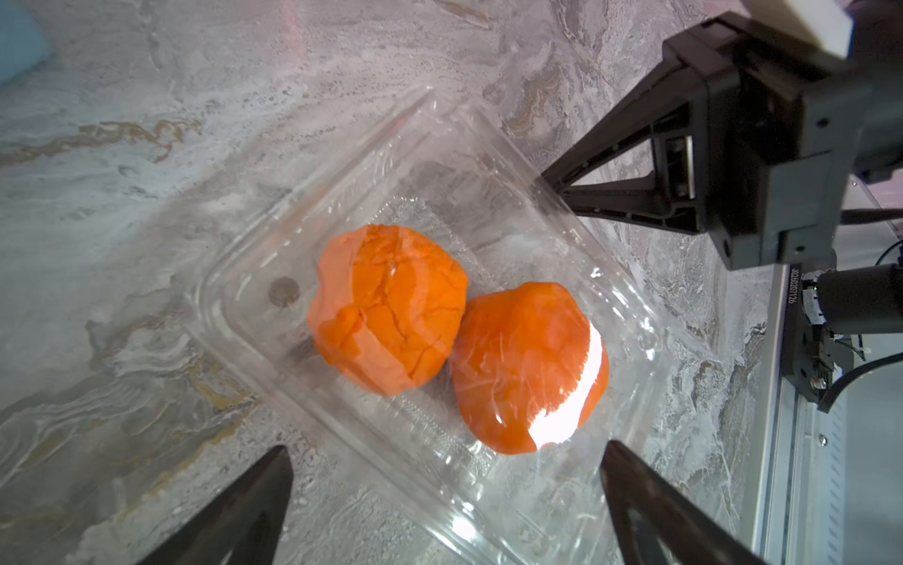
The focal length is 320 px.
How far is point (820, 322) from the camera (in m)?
0.333
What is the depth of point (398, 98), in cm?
20.3
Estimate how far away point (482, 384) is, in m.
0.144
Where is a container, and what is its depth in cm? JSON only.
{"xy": [434, 173], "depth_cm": 20.3}
